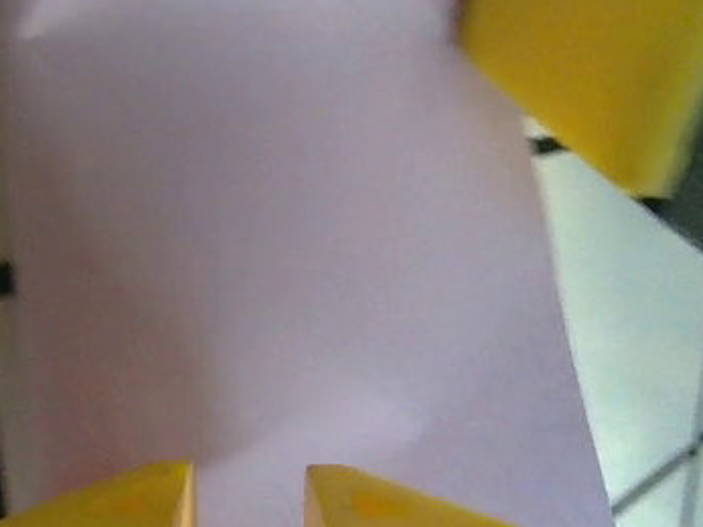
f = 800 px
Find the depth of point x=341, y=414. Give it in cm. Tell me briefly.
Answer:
Depth: 13.2 cm.
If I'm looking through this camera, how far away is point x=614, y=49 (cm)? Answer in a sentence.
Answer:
That's 10.9 cm.
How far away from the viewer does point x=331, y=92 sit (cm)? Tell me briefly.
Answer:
About 11.2 cm from the camera.
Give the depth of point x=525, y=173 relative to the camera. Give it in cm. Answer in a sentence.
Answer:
I'd say 15.2 cm.
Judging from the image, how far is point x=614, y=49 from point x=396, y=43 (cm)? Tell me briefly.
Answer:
3.0 cm or so.
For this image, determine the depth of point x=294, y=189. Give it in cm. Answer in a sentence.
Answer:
It's about 11.2 cm away.
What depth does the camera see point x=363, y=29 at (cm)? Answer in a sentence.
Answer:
Its depth is about 11.3 cm.
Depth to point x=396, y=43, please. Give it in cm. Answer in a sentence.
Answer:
It's about 11.9 cm away.
